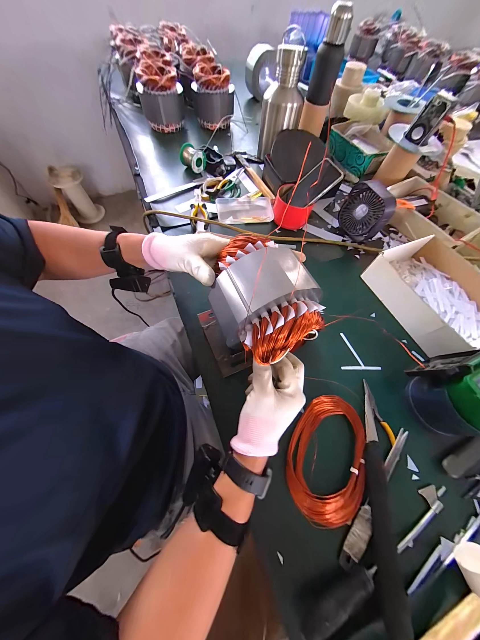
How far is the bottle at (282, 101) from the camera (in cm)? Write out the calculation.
Opposite edges: (297, 26), (261, 159)
True size ≈ 41.8 cm
Size in the image = √((297 - 261)² + (159 - 26)²) = 138 px
Focal length ≈ 200 px
Distance = focal length × true size / size in the image = 200 × 41.8 / 138 = 60.6 cm
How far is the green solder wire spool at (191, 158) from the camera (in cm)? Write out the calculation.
Opposite edges: (179, 151), (205, 166)
True size ≈ 9.6 cm
Size in the image = √((205 - 179)² + (166 - 151)²) = 30 px
Distance = focal length × true size / size in the image = 200 × 9.6 / 30 = 64.0 cm
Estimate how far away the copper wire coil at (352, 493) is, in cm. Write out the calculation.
Opposite edges: (324, 395), (324, 528)
True size ≈ 21.1 cm
Size in the image = 528 - 395 = 133 px
Distance = focal length × true size / size in the image = 200 × 21.1 / 133 = 31.7 cm
